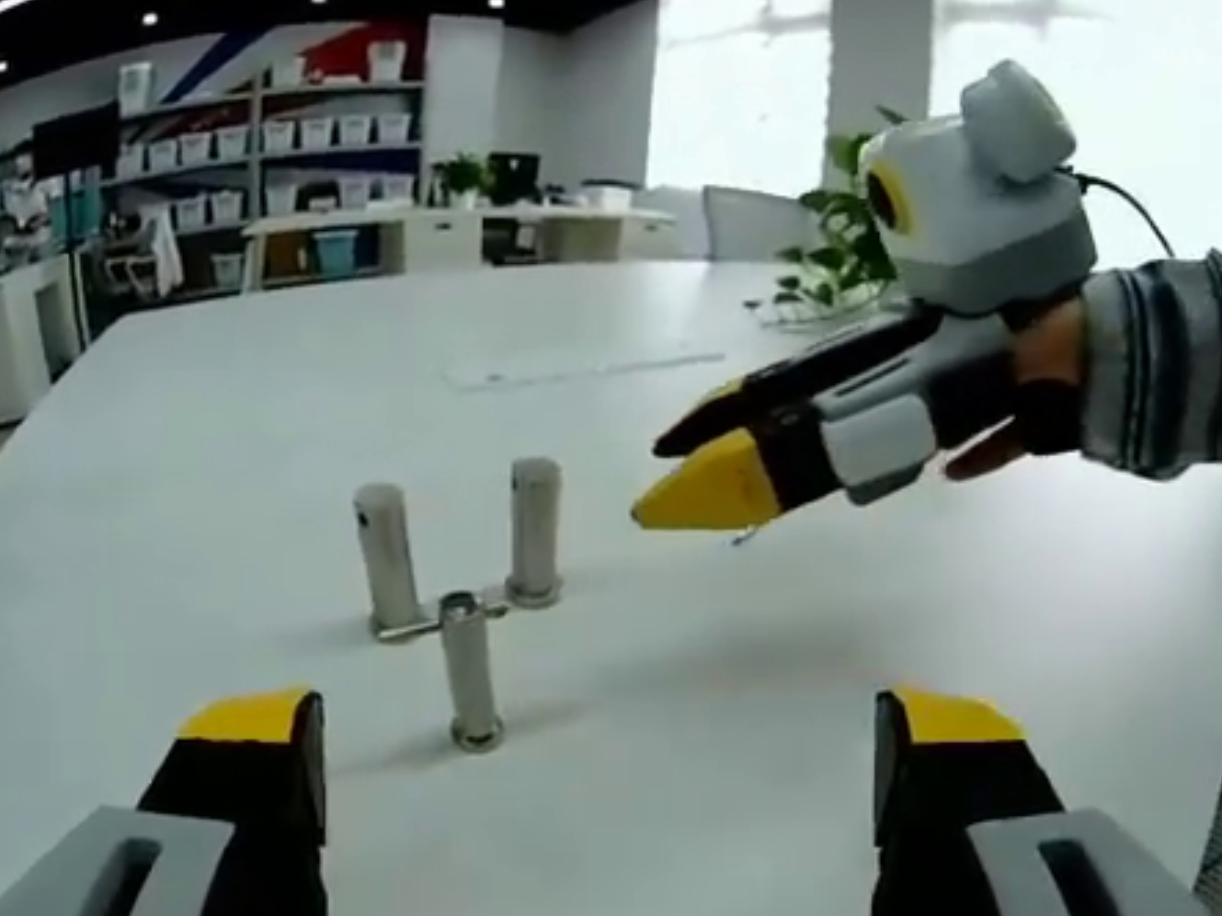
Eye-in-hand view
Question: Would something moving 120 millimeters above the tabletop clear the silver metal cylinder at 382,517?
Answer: Yes

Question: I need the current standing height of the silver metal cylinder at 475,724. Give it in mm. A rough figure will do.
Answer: Roughly 63 millimeters

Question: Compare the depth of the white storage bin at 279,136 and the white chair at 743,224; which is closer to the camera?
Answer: The white chair

